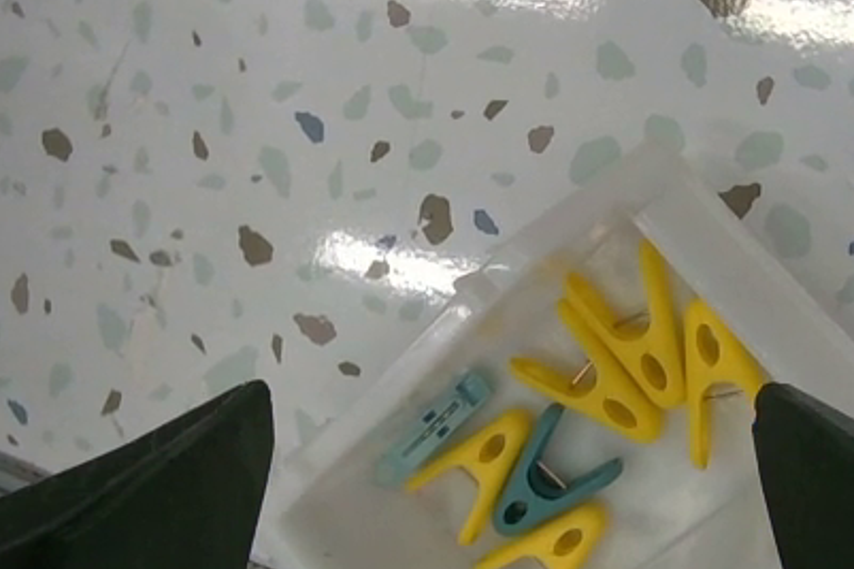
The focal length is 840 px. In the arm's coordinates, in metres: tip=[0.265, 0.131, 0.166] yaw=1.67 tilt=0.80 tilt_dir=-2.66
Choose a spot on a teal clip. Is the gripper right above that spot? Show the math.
Teal clip: at (452, 408)
Going straight down, the gripper lands at: (670, 298)
Gap right in the image ≈ -0.080 m
Gap up in the image ≈ -0.046 m
Image right, in the arm's axes = (cos(yaw), sin(yaw)) = (cos(1.67), sin(1.67)) = (-0.099, 0.995)
Image up, in the arm's axes = (-sin(yaw), cos(yaw)) = (-0.995, -0.099)
Move = gap right × image right + gap up × image up = -0.080 × (-0.099, 0.995) + (-0.046) × (-0.995, -0.099) = (0.054, -0.075) m
Goal = tip + move = (0.265, 0.131) + (0.054, -0.075) = (0.319, 0.056) m
Length of the move = √(0.054² + (-0.075)²) = 0.092 m
Lined up (within 0.02 m)? 0.092 ≥ 0.02, so no
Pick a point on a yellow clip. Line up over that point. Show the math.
Yellow clip: at (561, 544)
Going straight down, the gripper lands at: (670, 298)
Gap right in the image ≈ -0.039 m
Gap up in the image ≈ -0.096 m
Image right, in the arm's axes = (cos(yaw), sin(yaw)) = (cos(1.67), sin(1.67)) = (-0.099, 0.995)
Image up, in the arm's axes = (-sin(yaw), cos(yaw)) = (-0.995, -0.099)
Move = gap right × image right + gap up × image up = -0.039 × (-0.099, 0.995) + (-0.096) × (-0.995, -0.099) = (0.099, -0.029) m
Goal = tip + move = (0.265, 0.131) + (0.099, -0.029) = (0.364, 0.102) m
Length of the move = √(0.099² + (-0.029)²) = 0.103 m
Lined up to begin with (within 0.02 m)? 0.103 ≥ 0.02, so no
